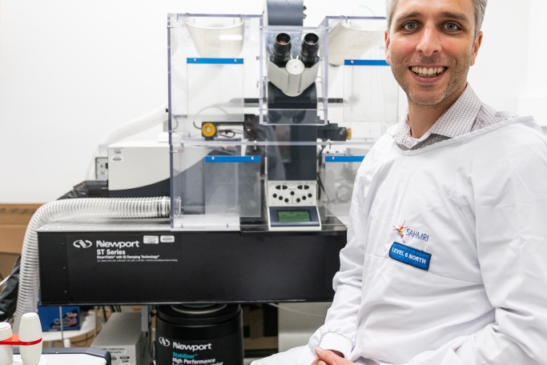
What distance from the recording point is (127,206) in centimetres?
149

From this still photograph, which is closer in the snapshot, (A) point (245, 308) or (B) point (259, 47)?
(B) point (259, 47)

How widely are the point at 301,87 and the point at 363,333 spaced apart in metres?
0.73

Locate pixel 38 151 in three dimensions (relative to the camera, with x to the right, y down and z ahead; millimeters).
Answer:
(-1262, -166, 2519)

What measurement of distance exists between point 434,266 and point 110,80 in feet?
6.80

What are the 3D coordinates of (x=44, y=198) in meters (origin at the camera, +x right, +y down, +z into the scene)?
(-1.24, 0.09, 2.55)

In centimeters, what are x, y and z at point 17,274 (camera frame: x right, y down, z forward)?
(-85, 31, 156)

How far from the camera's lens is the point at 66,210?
1.47 meters

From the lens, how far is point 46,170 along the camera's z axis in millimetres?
2531

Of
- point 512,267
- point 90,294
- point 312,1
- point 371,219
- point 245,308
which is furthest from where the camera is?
point 312,1

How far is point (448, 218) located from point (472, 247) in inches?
2.9

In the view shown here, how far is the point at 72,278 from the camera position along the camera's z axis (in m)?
1.39

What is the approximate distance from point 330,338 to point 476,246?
0.42m

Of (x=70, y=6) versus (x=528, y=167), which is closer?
(x=528, y=167)

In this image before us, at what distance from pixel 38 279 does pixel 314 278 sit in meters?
0.85

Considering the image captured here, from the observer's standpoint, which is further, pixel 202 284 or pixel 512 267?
pixel 202 284

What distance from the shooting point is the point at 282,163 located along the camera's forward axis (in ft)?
4.91

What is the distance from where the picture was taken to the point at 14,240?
2.36 m

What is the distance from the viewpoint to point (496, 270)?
2.96 feet

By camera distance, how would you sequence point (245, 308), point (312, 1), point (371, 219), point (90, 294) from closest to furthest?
1. point (371, 219)
2. point (90, 294)
3. point (245, 308)
4. point (312, 1)

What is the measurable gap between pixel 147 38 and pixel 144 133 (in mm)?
506

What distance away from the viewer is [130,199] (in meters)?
1.50

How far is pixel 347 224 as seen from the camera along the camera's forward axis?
140 centimetres
